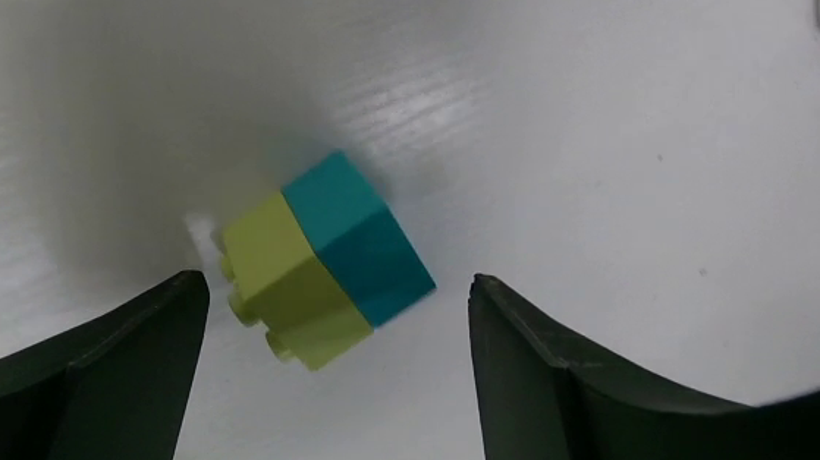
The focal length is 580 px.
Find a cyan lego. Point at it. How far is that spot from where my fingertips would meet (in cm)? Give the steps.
Where the fingertips would meet: pixel (327, 288), depth ≈ 14.9 cm
Cyan lego: pixel (358, 240), depth ≈ 12.7 cm
Ahead = object depth − fingertip depth = 12.7 − 14.9 = -2.2 cm
Right of the fingertips ≈ 0.8 cm
Down from the fingertips ≈ -1.3 cm
Total distance = √(ahead² + right² + down²) = √((-2.2)² + 0.8² + (-1.3)²) = 2.7 cm
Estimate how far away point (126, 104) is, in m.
0.13
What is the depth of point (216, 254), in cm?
15.3
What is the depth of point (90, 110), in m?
0.12
